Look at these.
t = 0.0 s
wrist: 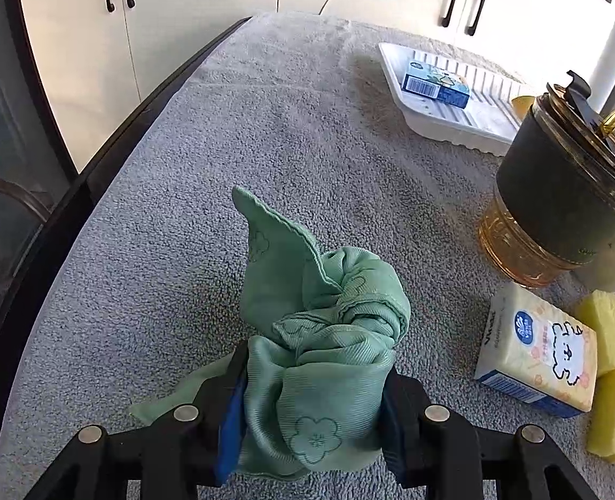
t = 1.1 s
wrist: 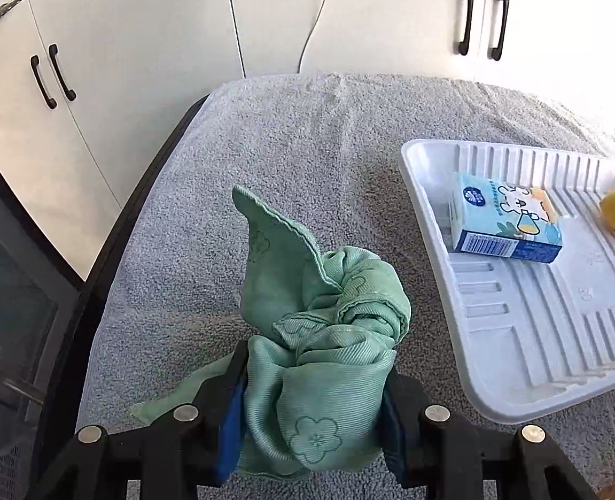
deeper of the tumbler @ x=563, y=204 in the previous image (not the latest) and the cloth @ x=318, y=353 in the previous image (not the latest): The tumbler
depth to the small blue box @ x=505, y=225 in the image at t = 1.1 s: 169 mm
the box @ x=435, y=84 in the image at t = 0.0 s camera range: 296 mm
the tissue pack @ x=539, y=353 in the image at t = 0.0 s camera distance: 125 mm
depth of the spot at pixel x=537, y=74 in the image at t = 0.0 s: 550 mm
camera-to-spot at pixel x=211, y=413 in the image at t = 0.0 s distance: 72 mm
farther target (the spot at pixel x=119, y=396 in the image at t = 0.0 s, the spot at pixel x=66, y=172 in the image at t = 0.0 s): The spot at pixel x=66, y=172 in the image at t = 0.0 s
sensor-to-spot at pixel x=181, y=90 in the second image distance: 492 mm
